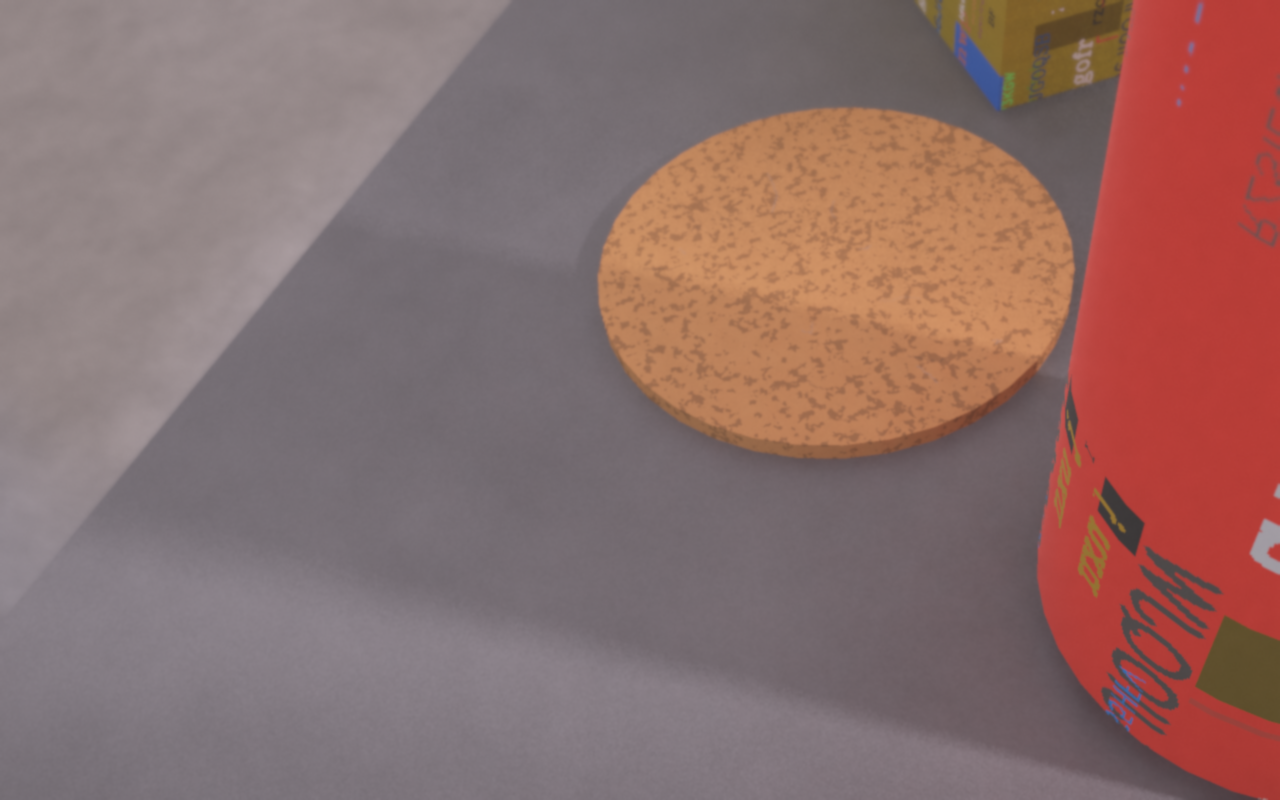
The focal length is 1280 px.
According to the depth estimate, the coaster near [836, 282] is 25 centimeters from the camera.
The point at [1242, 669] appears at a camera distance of 16 centimeters.
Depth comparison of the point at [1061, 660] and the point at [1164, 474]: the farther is the point at [1061, 660].
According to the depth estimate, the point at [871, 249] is 26 centimeters from the camera.
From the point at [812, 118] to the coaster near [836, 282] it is 5 centimeters.
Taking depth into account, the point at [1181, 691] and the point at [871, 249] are 11 centimeters apart.
